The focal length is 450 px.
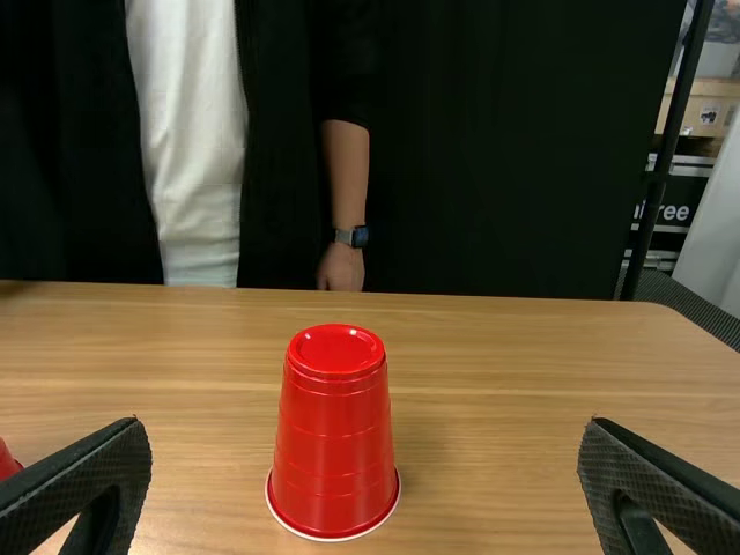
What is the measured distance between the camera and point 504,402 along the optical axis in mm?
419

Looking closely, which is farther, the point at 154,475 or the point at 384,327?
the point at 384,327

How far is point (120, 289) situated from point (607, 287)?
39.37 inches

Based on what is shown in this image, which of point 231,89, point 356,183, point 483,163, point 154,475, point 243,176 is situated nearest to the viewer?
point 154,475

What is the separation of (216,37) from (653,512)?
2.120ft

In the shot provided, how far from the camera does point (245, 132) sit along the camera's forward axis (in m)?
0.620

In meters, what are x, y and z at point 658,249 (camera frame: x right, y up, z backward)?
(1.279, 0.131, -1.921)

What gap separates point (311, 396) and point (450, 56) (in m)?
0.724

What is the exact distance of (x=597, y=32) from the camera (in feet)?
2.612

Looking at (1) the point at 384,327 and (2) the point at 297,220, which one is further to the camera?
(2) the point at 297,220

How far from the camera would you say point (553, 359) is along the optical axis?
49.5cm

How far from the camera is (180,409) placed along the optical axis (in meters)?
0.393

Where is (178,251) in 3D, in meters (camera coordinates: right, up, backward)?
(-0.274, 0.042, -0.666)

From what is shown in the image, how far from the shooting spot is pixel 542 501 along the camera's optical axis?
1.039 ft

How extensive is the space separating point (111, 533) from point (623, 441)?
3.74 inches

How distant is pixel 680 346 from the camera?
0.532m

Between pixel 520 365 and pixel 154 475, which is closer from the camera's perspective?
pixel 154 475

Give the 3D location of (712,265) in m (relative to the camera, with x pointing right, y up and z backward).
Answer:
(1.421, 0.058, -1.800)

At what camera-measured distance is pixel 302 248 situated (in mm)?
690

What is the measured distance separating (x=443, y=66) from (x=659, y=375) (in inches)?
23.63

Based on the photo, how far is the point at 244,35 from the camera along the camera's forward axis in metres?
0.569

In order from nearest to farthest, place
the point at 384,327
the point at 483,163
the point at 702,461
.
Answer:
the point at 702,461
the point at 384,327
the point at 483,163

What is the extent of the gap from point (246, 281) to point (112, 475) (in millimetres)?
628
